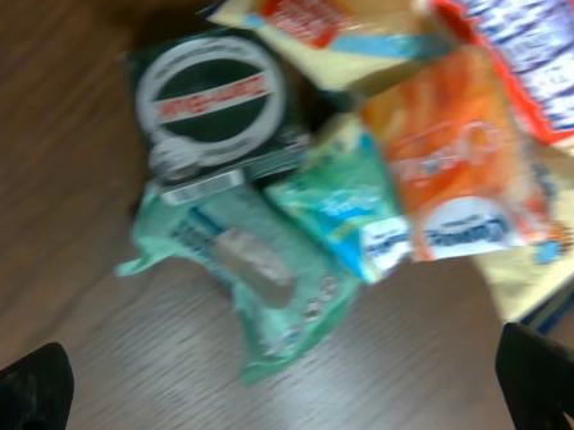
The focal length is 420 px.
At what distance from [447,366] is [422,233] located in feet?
0.44

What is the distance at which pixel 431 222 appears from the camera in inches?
6.55

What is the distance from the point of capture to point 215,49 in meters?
0.17

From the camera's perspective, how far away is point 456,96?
155 mm

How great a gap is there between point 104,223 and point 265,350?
0.333ft

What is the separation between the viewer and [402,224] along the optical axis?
0.638 ft

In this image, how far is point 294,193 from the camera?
0.19 metres

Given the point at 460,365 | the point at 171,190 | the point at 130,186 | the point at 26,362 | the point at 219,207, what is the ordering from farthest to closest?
1. the point at 460,365
2. the point at 130,186
3. the point at 219,207
4. the point at 171,190
5. the point at 26,362

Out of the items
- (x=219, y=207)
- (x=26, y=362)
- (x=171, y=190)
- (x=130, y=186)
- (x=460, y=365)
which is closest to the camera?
(x=26, y=362)

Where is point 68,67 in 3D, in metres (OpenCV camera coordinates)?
(-0.099, -0.067, 0.184)

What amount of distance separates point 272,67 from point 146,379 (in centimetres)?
18.2

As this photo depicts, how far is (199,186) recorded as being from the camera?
16.1 centimetres

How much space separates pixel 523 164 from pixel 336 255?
3.49 inches

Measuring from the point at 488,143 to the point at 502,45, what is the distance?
1.52 inches

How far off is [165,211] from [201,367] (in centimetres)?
10.8

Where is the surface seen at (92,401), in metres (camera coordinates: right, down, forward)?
(-0.110, 0.106, 0.230)

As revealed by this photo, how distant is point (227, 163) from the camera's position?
15.9cm

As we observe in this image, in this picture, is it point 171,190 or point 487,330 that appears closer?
point 171,190

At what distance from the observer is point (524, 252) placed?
17.5 centimetres

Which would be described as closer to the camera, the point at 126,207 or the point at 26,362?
the point at 26,362

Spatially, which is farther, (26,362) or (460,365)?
(460,365)

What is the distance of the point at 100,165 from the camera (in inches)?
7.78

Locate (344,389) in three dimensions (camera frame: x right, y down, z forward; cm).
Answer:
(3.5, 10.7, 25.4)
